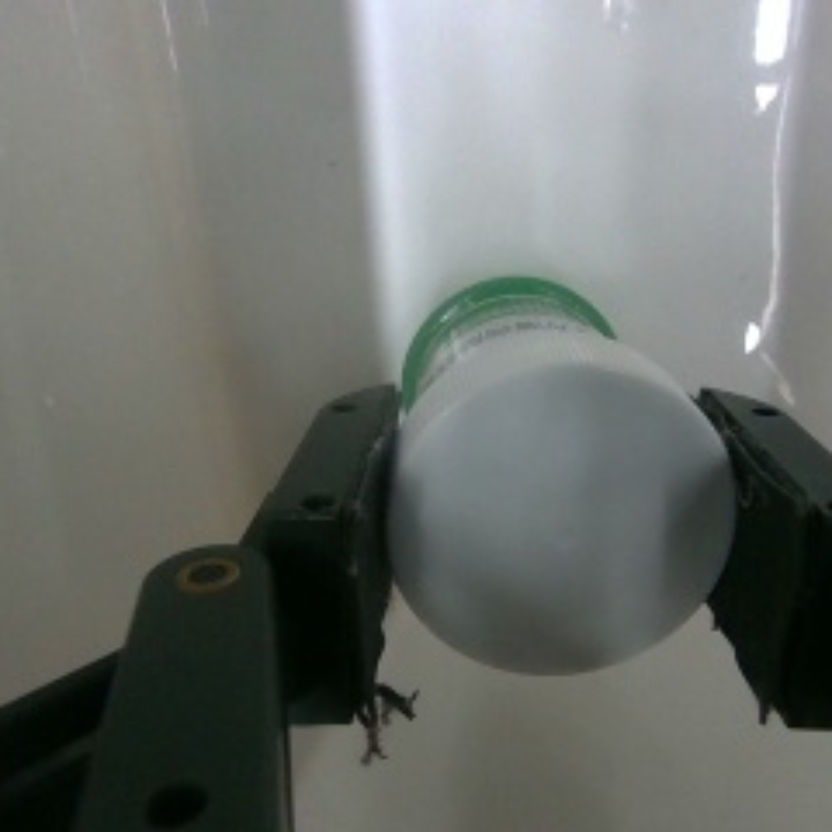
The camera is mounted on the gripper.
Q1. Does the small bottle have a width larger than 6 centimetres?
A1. no

